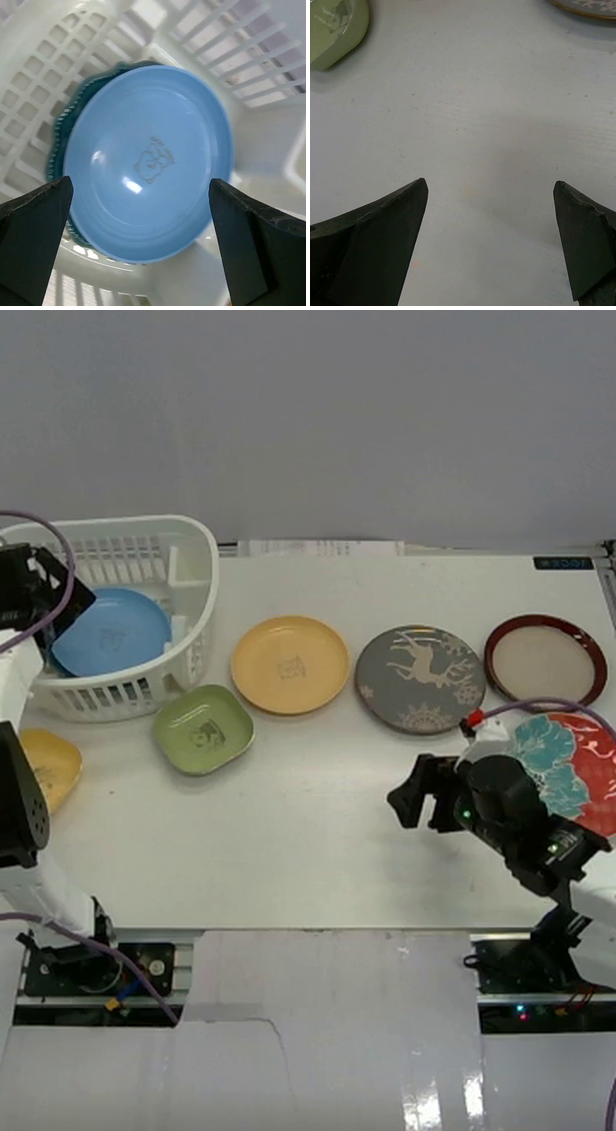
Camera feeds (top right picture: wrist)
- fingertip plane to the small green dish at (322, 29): 27 centimetres
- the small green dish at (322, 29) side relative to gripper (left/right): Left
